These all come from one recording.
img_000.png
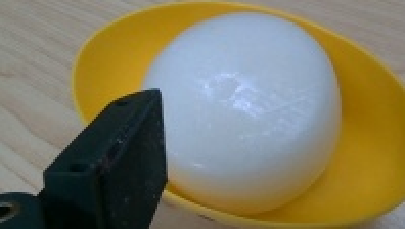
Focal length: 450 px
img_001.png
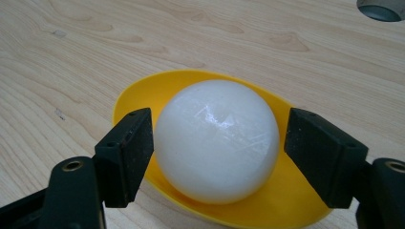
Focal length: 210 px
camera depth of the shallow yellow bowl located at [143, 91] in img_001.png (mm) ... 136
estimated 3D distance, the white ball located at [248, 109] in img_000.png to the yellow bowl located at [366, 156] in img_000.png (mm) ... 46
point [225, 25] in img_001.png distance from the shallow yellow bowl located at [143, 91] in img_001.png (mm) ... 140
